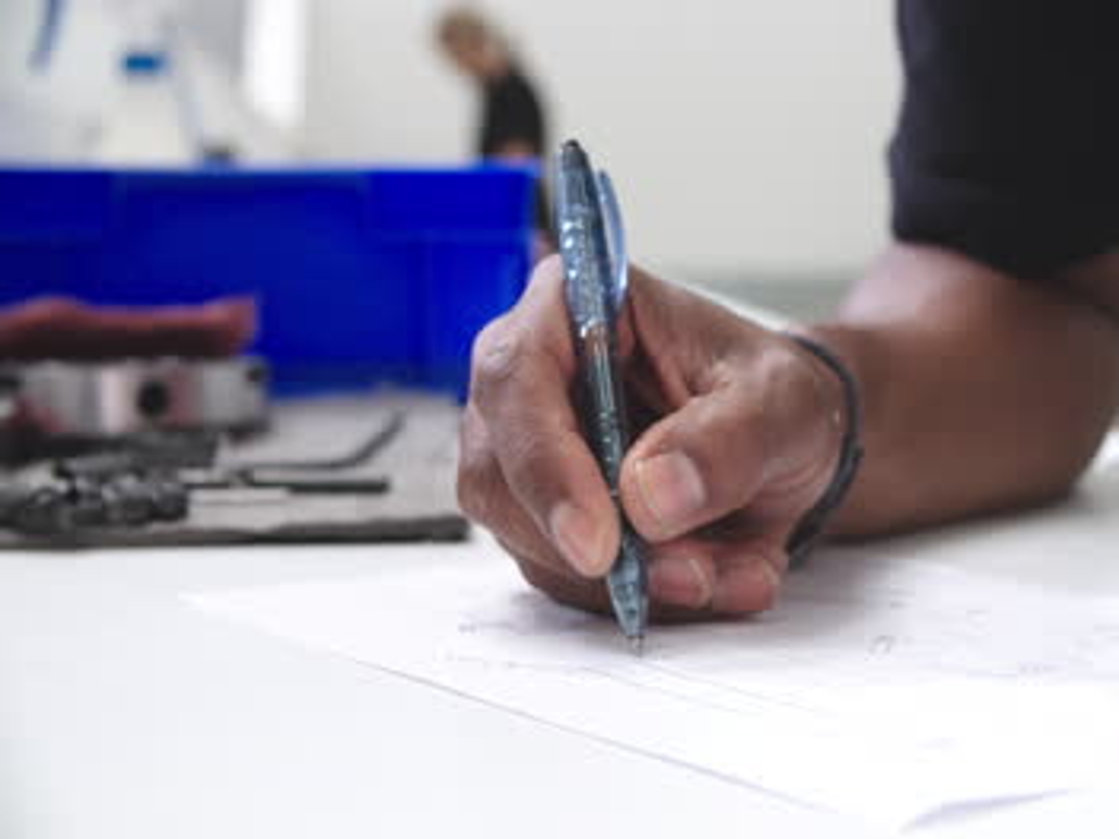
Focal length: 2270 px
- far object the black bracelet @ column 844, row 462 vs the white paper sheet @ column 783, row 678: The black bracelet
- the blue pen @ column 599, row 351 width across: 1.1 centimetres
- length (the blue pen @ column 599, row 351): 14.1 centimetres
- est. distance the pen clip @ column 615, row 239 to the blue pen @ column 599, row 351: 3.3 centimetres
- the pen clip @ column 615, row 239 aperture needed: 0.5 centimetres
